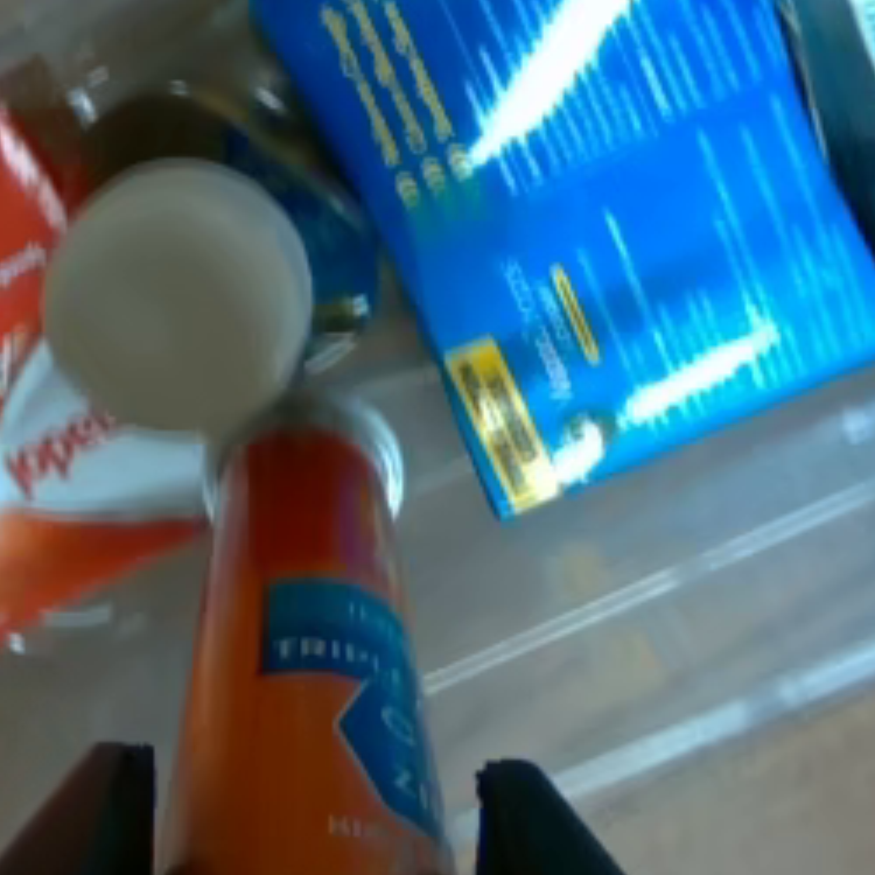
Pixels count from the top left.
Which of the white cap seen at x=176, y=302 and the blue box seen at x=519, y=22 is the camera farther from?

The blue box

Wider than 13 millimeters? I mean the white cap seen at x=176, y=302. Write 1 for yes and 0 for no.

1

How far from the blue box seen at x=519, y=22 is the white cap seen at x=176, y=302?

~9 centimeters

